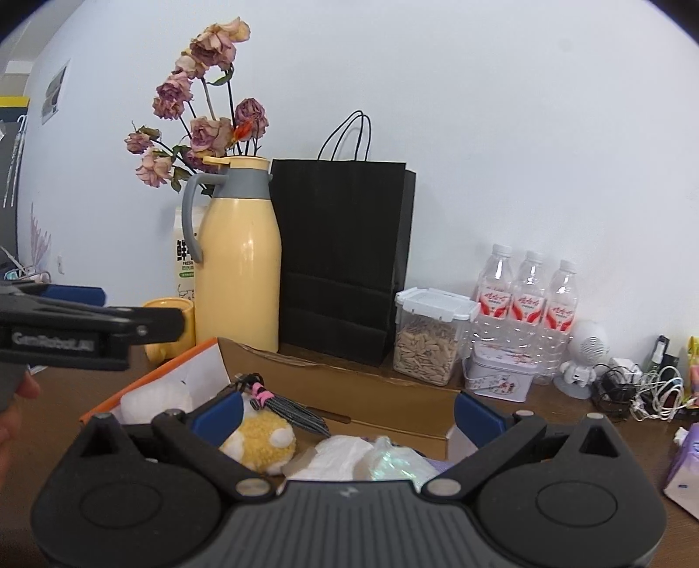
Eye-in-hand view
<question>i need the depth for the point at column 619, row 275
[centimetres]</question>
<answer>Around 45.1 centimeters</answer>
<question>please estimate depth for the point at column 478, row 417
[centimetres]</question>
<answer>Around 10.9 centimeters</answer>
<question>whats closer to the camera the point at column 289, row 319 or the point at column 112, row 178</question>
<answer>The point at column 289, row 319</answer>
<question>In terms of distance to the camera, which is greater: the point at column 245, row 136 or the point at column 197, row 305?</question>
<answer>The point at column 197, row 305</answer>
